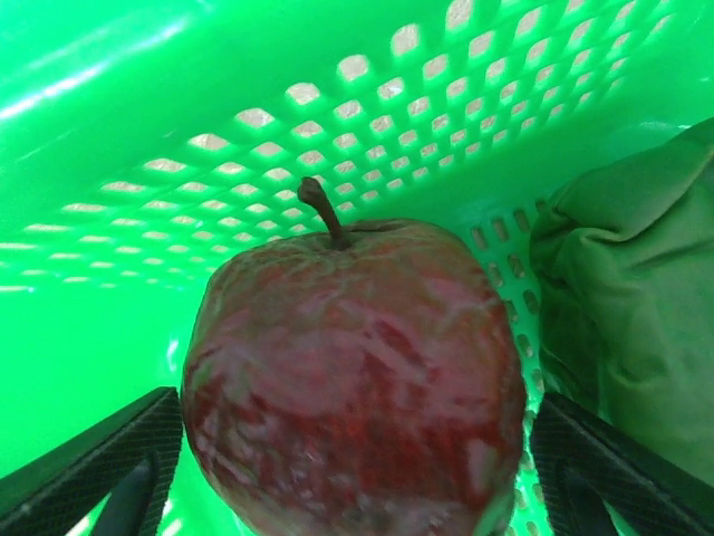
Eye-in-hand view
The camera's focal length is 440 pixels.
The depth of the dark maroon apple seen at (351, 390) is 2.9 in.
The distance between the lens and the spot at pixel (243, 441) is 3.1 in.
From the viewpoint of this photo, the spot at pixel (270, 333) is 3.1 in away.
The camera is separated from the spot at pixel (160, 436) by 3.3 in.
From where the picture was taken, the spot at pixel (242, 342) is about 3.1 in away.
